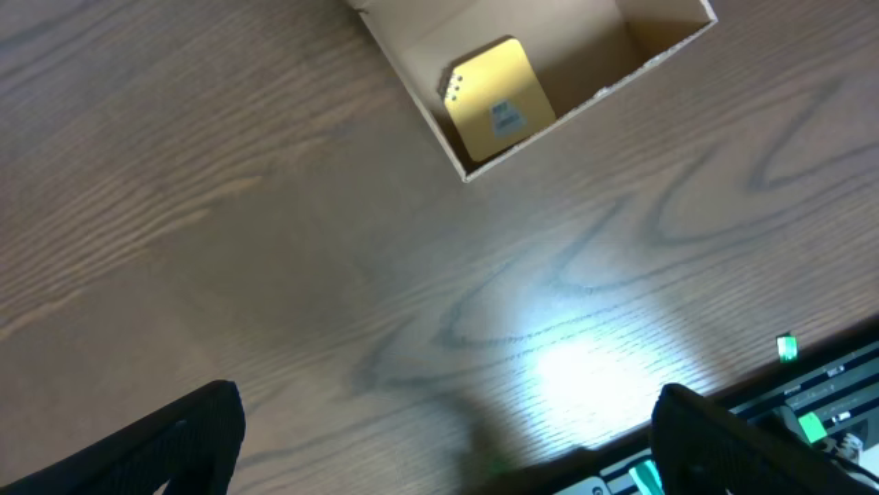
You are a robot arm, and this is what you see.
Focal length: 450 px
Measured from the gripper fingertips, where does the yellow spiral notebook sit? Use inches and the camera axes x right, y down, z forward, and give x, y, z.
(1.9, -6.1, 11.3)

